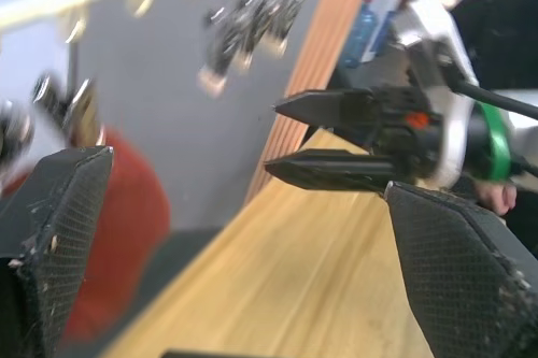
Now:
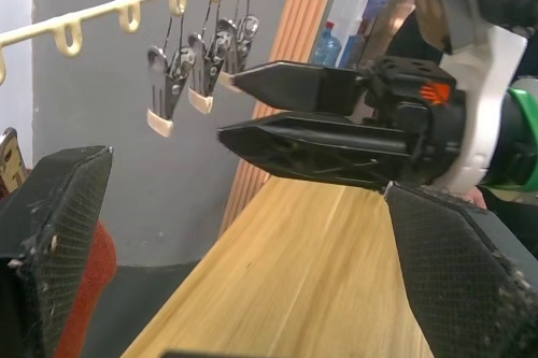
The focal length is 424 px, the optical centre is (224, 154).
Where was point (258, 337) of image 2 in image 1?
[281, 298]
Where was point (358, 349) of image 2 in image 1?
[377, 318]
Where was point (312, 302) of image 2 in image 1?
[335, 271]
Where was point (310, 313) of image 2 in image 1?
[332, 280]
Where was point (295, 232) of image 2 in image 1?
[322, 203]
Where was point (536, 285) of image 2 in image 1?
on the gripper
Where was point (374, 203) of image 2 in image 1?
hidden
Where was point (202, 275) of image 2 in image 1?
[230, 237]
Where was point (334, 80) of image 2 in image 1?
moved
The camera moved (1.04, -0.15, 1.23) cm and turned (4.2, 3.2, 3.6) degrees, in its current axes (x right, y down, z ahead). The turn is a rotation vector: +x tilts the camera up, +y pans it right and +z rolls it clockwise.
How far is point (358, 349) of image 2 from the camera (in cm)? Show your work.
Match in image 1: (377, 318)
Lens distortion: small
With the camera's turn undone = (377, 318) rotated by (-4.2, -3.2, -3.6) degrees = (366, 342)
Disparity in x = 366 - 358 = 8 px, too small to triangulate
Depth by eye ≈ 36.2 cm
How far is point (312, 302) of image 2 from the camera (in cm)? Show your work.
Match in image 1: (335, 271)
Lens distortion: small
With the camera's turn undone = (335, 271) rotated by (-4.2, -3.2, -3.6) degrees = (320, 297)
Disparity in x = 320 - 312 = 8 px, too small to triangulate
Depth by eye ≈ 40.4 cm
